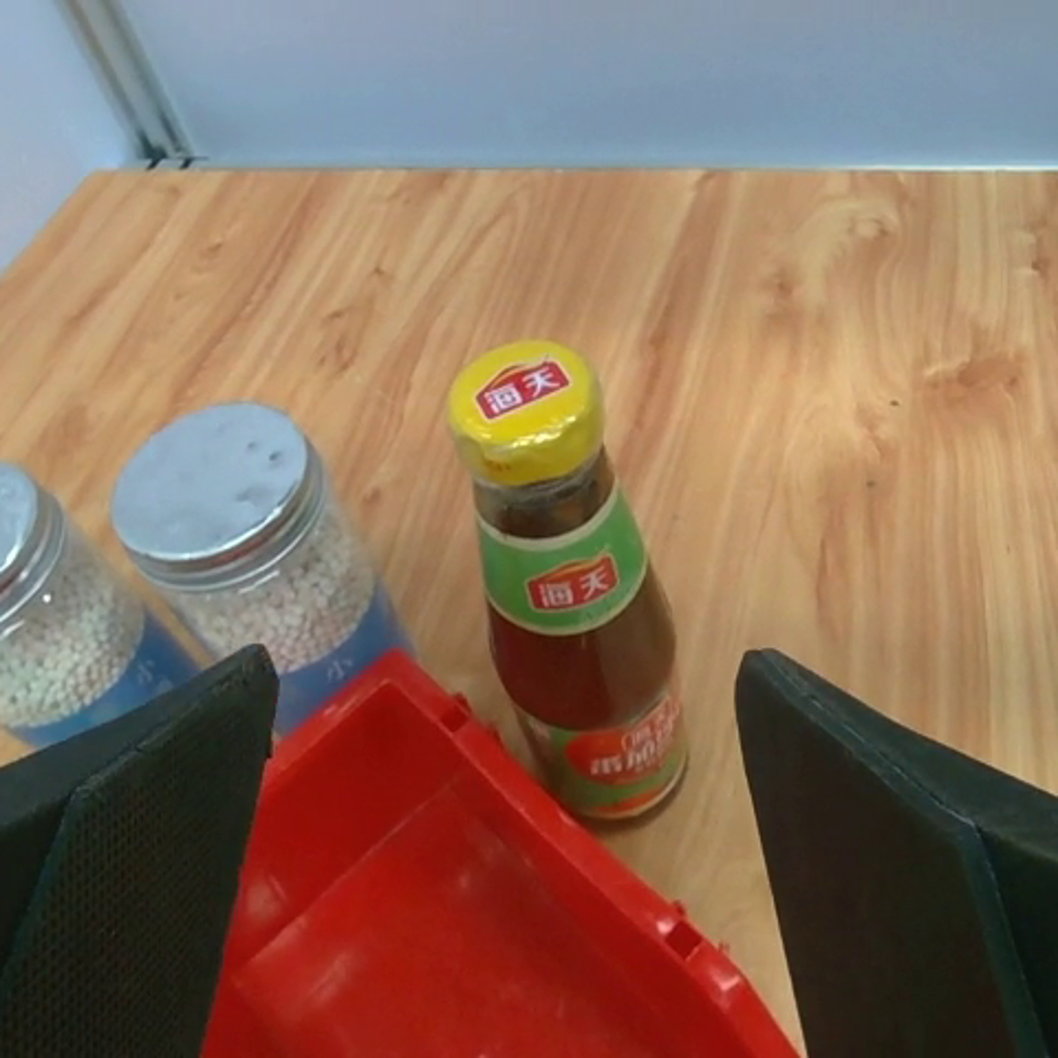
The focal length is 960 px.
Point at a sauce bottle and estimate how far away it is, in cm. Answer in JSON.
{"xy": [583, 638], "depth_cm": 24.1}
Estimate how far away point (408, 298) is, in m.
0.53
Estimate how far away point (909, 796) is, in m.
0.09
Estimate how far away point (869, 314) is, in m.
0.46
